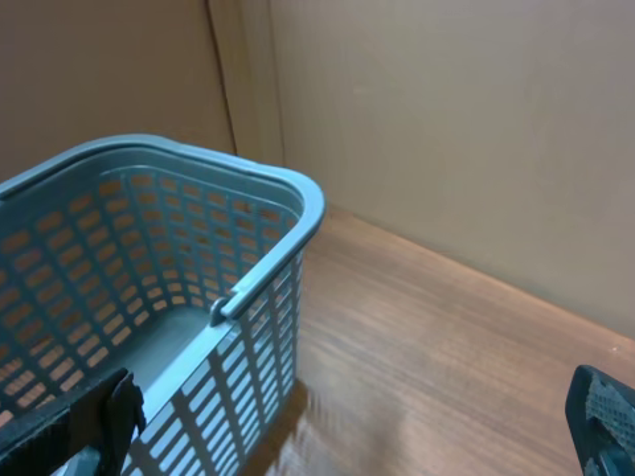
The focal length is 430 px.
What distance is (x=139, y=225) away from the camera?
541 mm

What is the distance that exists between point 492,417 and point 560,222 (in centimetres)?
28.0

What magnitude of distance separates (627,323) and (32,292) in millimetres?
749

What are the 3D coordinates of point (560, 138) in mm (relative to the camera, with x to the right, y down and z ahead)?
(308, -127, 517)

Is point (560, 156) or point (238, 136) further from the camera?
point (238, 136)

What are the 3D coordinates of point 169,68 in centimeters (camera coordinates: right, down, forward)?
(-21.2, -24.6, 63.8)

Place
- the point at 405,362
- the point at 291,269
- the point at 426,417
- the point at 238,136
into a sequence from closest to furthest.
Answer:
the point at 291,269 → the point at 426,417 → the point at 405,362 → the point at 238,136

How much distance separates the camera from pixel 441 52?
56.4cm

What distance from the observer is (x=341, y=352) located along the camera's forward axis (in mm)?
590

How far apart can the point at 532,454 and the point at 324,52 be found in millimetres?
634

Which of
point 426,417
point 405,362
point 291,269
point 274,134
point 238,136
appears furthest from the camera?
point 274,134

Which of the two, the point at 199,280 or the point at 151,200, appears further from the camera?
the point at 199,280

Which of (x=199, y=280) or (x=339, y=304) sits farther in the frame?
(x=339, y=304)

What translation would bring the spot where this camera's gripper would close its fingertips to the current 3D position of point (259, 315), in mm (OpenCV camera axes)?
(-53, 29, 258)

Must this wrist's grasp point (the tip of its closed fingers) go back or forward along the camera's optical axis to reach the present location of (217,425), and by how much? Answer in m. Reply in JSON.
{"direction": "forward", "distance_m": 0.260}

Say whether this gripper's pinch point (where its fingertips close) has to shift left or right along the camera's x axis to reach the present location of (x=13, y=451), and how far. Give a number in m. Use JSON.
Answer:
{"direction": "left", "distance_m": 0.052}

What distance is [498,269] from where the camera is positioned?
2.225 feet

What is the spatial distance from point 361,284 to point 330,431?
24.8 centimetres

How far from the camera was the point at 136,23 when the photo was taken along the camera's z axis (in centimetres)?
58.1

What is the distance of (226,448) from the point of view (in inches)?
15.44

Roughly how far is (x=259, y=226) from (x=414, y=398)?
0.288 metres

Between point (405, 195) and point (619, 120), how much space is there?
13.27 inches

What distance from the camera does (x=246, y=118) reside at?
0.777 meters

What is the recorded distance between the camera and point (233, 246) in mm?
502

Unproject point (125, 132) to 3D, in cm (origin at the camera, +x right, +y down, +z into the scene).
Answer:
(-26.6, -14.7, 61.9)

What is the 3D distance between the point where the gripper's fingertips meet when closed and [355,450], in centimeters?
44.2

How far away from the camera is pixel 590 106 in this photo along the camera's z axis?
0.477 metres
